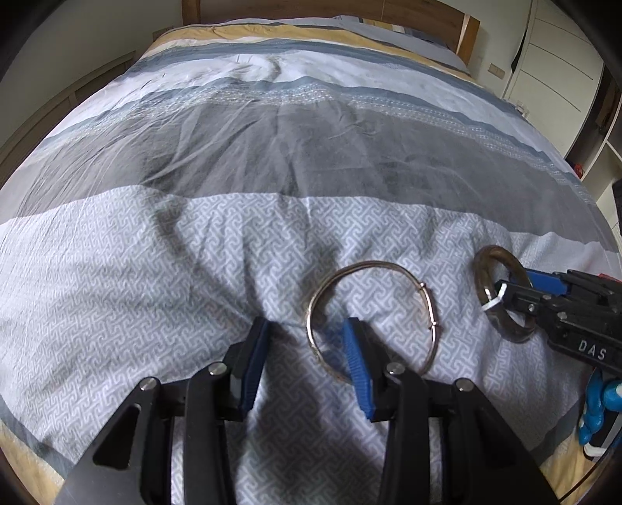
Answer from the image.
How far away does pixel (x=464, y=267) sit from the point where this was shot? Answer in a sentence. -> The range from the camera to pixel (x=464, y=267) is 12.4 cm.
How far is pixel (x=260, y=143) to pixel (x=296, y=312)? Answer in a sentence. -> distance from pixel (x=260, y=143) to pixel (x=296, y=312) is roughly 13.6 cm
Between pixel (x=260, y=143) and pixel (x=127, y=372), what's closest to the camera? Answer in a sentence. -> In this photo, of pixel (x=260, y=143) and pixel (x=127, y=372), the one closer to the camera is pixel (x=127, y=372).
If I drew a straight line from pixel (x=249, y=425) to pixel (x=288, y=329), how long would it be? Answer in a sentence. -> Pixel (x=288, y=329) lies at a distance from pixel (x=249, y=425) of about 4.5 cm.
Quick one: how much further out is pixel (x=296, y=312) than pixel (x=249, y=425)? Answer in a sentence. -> How much farther pixel (x=296, y=312) is than pixel (x=249, y=425) from the camera: 2.7 cm.
